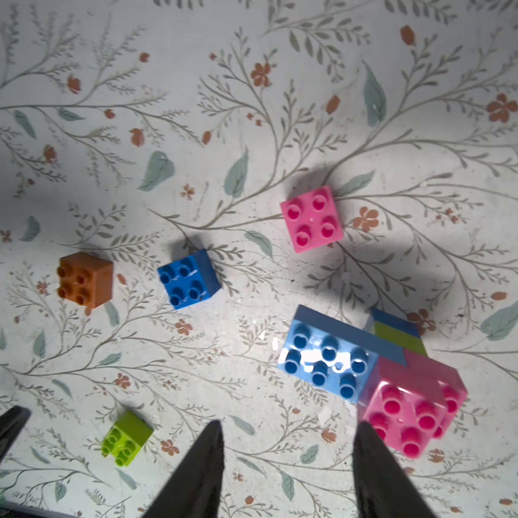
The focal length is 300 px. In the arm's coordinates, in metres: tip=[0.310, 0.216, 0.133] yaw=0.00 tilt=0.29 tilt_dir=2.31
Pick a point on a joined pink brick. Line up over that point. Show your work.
Joined pink brick: pixel (411, 411)
Spot straight below the gripper: (320, 333)
Offset right in the image ≈ 0.045 m
Offset up in the image ≈ -0.023 m
Image right, in the arm's axes = (cos(yaw), sin(yaw)) = (cos(0.00), sin(0.00)) = (1.000, 0.000)
Image up, in the arm's axes = (-sin(yaw), cos(yaw)) = (0.000, 1.000)
Move = offset right × image right + offset up × image up = 0.045 × (1.000, 0.000) + (-0.023) × (0.000, 1.000) = (0.045, -0.023) m
Goal = tip + move = (0.310, 0.216) + (0.045, -0.023) = (0.355, 0.193) m
Length of the move = √(0.045² + (-0.023)²) = 0.051 m
Lined up to begin with (within 0.02 m)? 0.051 ≥ 0.02, so no
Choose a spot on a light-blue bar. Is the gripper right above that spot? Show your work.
Light-blue bar: pixel (324, 361)
Spot straight below the gripper: (320, 333)
Offset right in the image ≈ 0.002 m
Offset up in the image ≈ -0.015 m
Image right, in the arm's axes = (cos(yaw), sin(yaw)) = (cos(0.00), sin(0.00)) = (1.000, 0.000)
Image up, in the arm's axes = (-sin(yaw), cos(yaw)) = (0.000, 1.000)
Move = offset right × image right + offset up × image up = 0.002 × (1.000, 0.000) + (-0.015) × (0.000, 1.000) = (0.002, -0.015) m
Goal = tip + move = (0.310, 0.216) + (0.002, -0.015) = (0.312, 0.201) m
Length of the move = √(0.002² + (-0.015)²) = 0.015 m
Lined up (within 0.02 m)? 0.015 < 0.02, so yes
